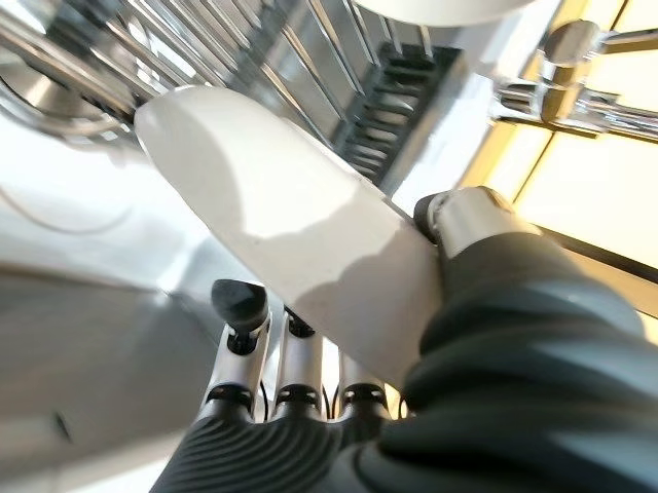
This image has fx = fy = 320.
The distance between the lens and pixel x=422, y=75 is 26.3 centimeters.
